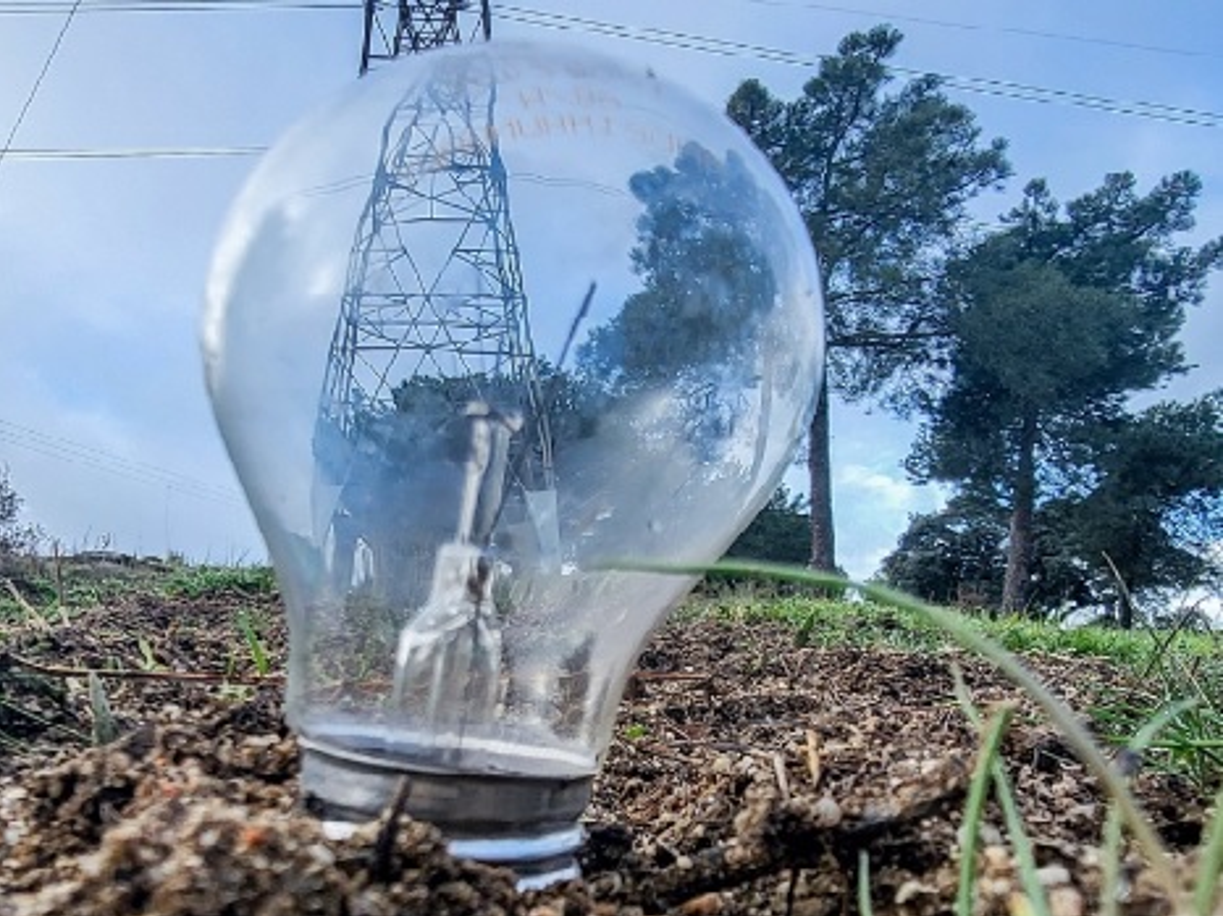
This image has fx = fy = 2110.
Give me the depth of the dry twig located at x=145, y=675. 31.4 centimetres
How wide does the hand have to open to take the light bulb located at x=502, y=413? 6.2 centimetres
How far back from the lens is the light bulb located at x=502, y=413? 22.3 centimetres
